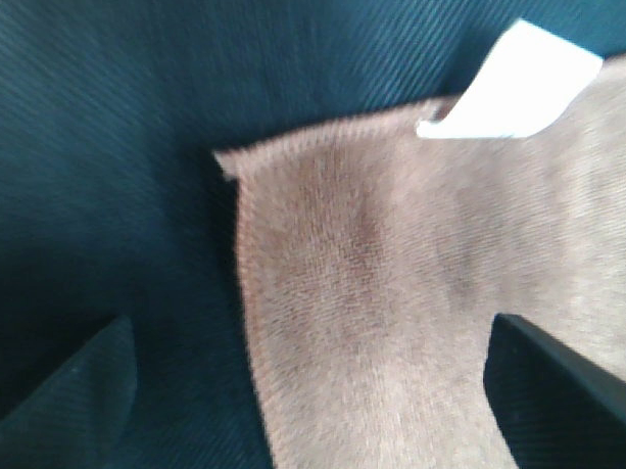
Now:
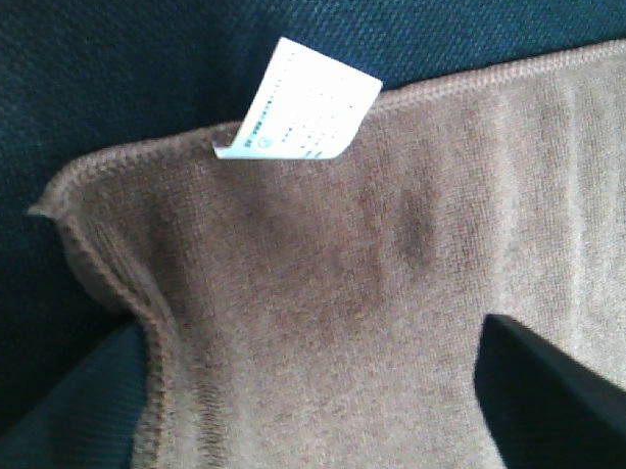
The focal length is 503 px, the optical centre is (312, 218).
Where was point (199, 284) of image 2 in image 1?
[391, 250]
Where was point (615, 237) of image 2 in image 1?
out of view
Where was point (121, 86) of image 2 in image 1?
[337, 66]
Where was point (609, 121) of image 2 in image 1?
out of view
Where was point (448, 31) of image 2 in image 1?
out of view
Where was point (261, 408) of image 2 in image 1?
[439, 369]
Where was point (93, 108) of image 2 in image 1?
[314, 87]
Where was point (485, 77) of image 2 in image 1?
out of view
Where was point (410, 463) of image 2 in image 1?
hidden
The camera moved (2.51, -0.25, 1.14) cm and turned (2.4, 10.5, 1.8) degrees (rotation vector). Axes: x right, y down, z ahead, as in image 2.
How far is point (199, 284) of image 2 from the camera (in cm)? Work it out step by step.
In image 1: (391, 250)
Lens distortion: small
Without the rotation = (391, 250) rotated by (-2.4, -10.5, -1.8) degrees = (300, 270)
Shift in x = 300 - 199 = 101 px
Pixels from centre = 300 - 312 = -12 px
Depth = (focal length * move right - pixels from centre * move ahead) / shift = (503 * 2.51 - (-12) * 1.14) / 101 = (1262.53 - (-13.68)) / 101 = 1276.21 / 101 = 12.6 cm
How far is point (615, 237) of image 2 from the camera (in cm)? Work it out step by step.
In image 1: out of view, so can't triangulate
Depth ≈ 17.8 cm
